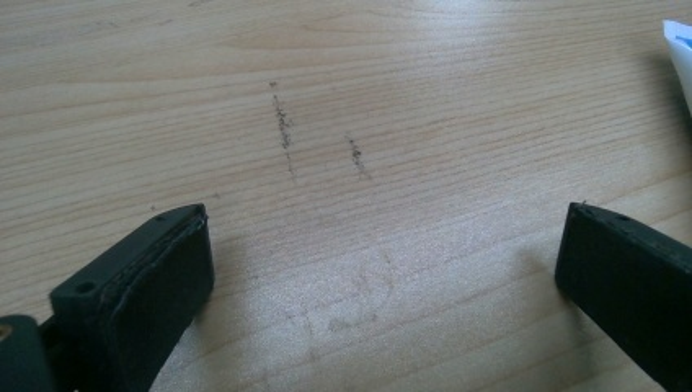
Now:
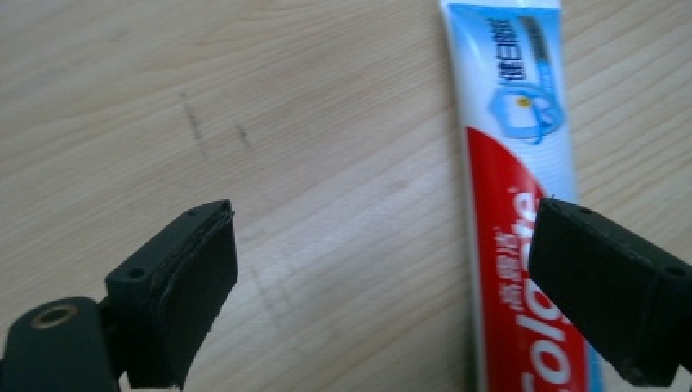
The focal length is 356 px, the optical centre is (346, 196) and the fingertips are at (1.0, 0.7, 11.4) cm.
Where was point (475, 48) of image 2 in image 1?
out of view
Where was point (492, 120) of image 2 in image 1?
out of view
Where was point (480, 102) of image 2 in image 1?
out of view
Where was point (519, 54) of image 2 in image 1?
out of view
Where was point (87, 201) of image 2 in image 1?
[91, 204]
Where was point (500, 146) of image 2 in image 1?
out of view
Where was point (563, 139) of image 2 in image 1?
out of view
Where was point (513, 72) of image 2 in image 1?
out of view
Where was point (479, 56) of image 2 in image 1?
out of view
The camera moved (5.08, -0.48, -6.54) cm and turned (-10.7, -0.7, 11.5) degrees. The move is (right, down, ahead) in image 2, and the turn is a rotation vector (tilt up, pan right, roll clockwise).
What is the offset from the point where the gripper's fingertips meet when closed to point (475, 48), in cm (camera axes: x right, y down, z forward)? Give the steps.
In image 1: out of view, so can't triangulate
Depth ≈ 15.5 cm
Right of the camera = (x - centre x) · depth / focal length = (475 - 346) · 15.5 / 356 = 5.6 cm
Down from the camera = (y - centre y) · depth / focal length = (48 - 196) · 15.5 / 356 = -6.4 cm
Offset = (right, down, depth) - fingertips = (5.6, -6.4, 15.5) - (1.0, 0.7, 11.4) = (4.6, -7.1, 4.1) cm
Would the fingertips close on that exact spot? no
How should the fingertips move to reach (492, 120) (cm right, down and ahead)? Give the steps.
In image 1: out of view, so can't triangulate
Depth ≈ 14.0 cm
Right of the camera = (x - centre x) · depth / focal length = (492 - 346) · 14.0 / 356 = 5.7 cm
Down from the camera = (y - centre y) · depth / focal length = (120 - 196) · 14.0 / 356 = -3.0 cm
Offset = (right, down, depth) - fingertips = (5.7, -3.0, 14.0) - (1.0, 0.7, 11.4) = (4.7, -3.7, 2.6) cm
Would the fingertips close on that exact spot? no
